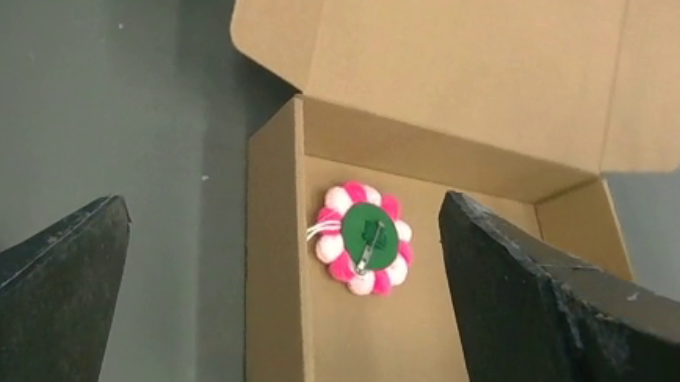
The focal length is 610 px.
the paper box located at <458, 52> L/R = Right.
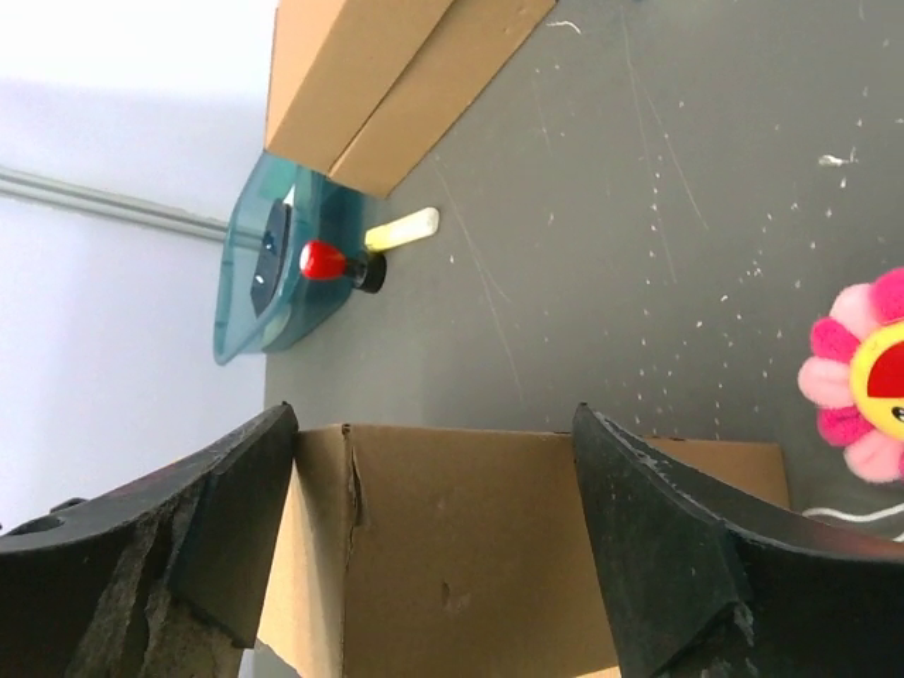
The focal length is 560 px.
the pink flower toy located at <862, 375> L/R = Right.
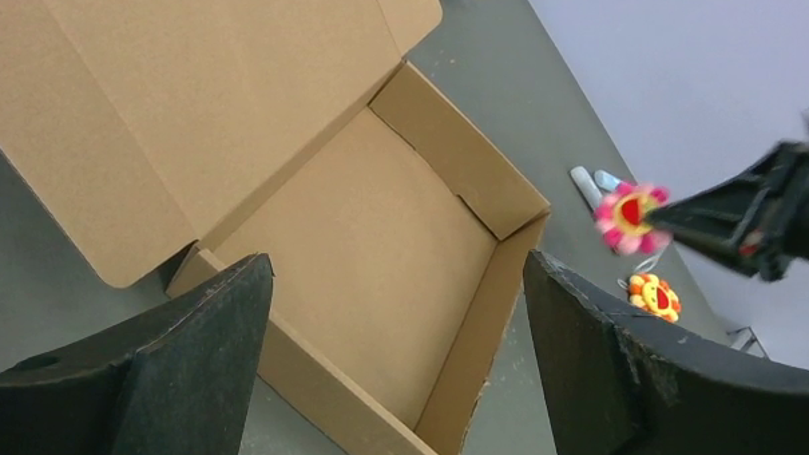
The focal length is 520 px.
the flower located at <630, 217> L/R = Right.
